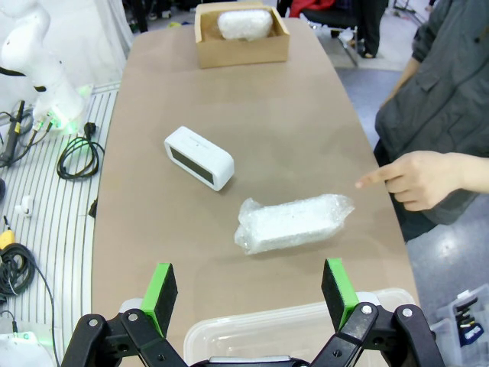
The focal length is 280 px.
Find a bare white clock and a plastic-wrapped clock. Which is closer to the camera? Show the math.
Bare white clock: pixel (199, 157), depth ≈ 48.1 cm
Plastic-wrapped clock: pixel (294, 223), depth ≈ 41.9 cm
Compare the depths: 41.9 < 48.1
Closer to the camera: plastic-wrapped clock
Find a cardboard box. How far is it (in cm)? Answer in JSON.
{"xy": [242, 52], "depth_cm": 67.1}
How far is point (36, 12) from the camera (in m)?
0.468
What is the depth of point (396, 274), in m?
0.447
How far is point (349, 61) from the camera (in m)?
2.126
